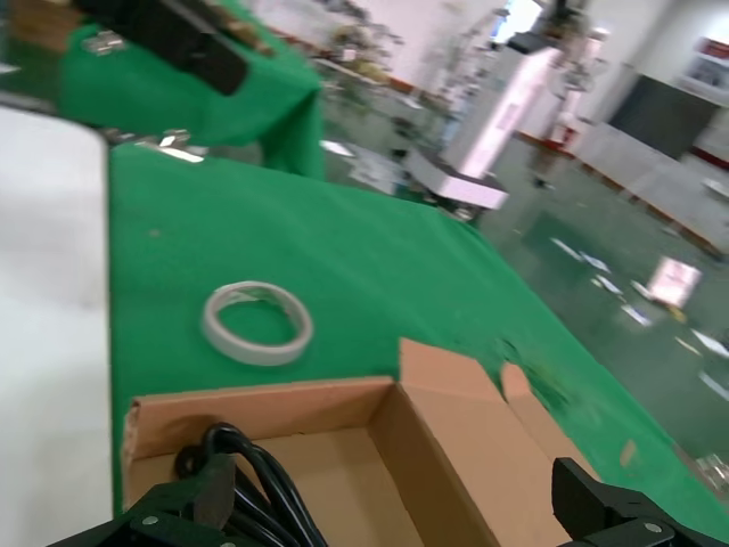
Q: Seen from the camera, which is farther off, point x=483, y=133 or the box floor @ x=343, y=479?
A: point x=483, y=133
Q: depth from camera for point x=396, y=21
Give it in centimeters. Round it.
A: around 489 centimetres
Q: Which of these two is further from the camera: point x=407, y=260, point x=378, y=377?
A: point x=407, y=260
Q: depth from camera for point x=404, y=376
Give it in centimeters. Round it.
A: around 34 centimetres
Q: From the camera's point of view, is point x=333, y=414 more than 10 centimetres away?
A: yep
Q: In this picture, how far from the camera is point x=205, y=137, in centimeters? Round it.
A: around 119 centimetres
